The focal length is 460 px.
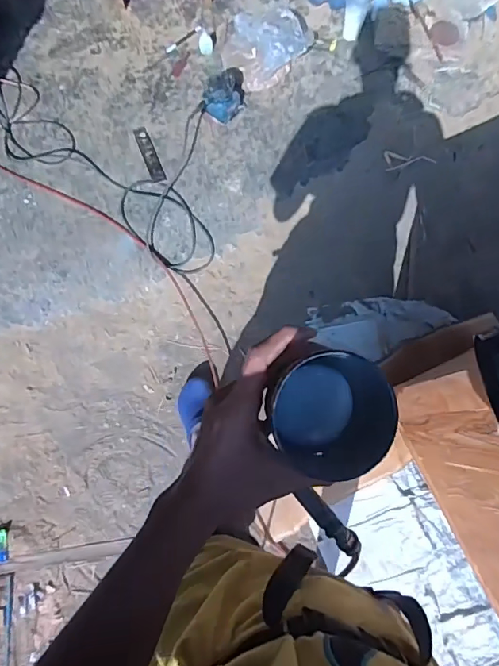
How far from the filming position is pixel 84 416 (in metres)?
1.344

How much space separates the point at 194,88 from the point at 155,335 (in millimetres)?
785

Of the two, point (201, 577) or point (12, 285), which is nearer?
point (201, 577)

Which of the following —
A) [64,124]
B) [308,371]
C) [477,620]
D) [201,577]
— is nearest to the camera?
[308,371]

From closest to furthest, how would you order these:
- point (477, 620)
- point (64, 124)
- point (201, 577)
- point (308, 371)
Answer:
point (308, 371) < point (201, 577) < point (477, 620) < point (64, 124)

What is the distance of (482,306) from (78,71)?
145.6 centimetres

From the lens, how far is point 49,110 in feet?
4.592

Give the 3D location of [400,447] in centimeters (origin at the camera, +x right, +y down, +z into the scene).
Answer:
(43.5, 32.9, 134.4)

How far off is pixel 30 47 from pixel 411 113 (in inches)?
48.03

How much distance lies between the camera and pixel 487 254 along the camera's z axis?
147.5 cm

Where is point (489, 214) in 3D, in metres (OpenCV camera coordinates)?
(0.786, -0.387, 1.504)

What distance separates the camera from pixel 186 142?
1393 millimetres

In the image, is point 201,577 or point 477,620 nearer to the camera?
point 201,577

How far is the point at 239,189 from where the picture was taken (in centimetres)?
139.2

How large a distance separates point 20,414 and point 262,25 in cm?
135.6

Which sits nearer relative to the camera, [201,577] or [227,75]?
[201,577]

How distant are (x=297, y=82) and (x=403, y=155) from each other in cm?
41.1

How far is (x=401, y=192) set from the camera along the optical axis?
1489mm

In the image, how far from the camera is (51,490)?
1.302m

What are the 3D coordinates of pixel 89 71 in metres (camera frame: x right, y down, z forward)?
(-0.499, -0.816, 1.432)

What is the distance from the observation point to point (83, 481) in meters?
1.316

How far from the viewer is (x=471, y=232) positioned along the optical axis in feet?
4.877

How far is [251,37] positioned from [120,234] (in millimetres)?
740
